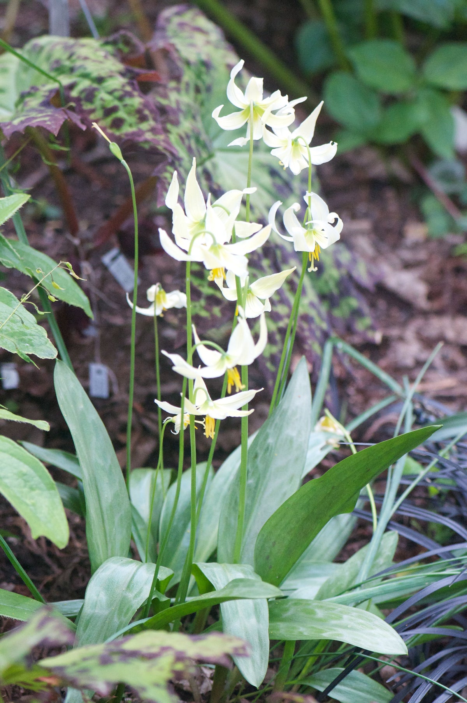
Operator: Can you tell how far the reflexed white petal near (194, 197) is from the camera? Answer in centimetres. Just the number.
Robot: 45.3
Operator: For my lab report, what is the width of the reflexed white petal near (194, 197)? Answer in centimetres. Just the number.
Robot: 1.1
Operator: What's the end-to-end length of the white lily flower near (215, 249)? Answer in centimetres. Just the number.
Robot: 5.5
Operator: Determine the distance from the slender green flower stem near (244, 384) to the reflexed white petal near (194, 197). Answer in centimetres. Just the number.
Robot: 12.2
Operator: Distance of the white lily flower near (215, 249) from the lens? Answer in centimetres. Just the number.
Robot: 44.4
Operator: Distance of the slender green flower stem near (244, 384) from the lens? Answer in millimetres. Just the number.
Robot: 499
